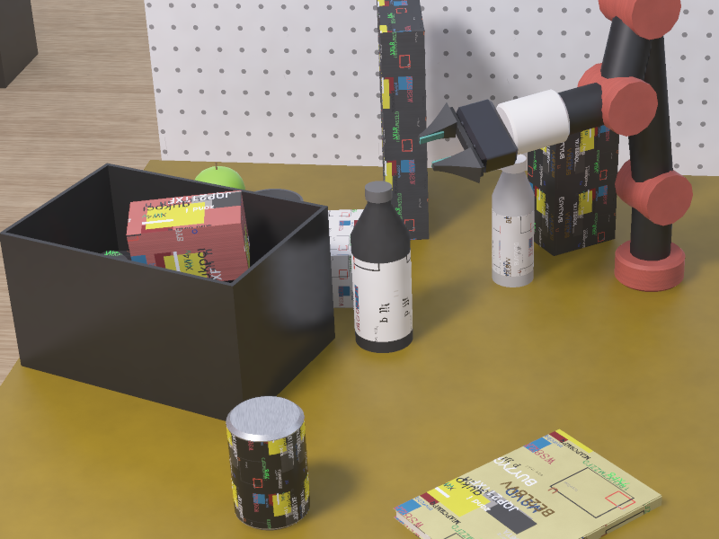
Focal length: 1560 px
From the camera, how far is the box at x=403, y=110?
The box at x=403, y=110 sits about 6.3 feet away.

Give an estimate of the distance between the bottle at x=513, y=227 and the box at x=403, y=110.
Looks like 0.7 feet.

Out of the spot at x=567, y=466 and the spot at x=492, y=182, which is closer in?
The spot at x=567, y=466 is in front.

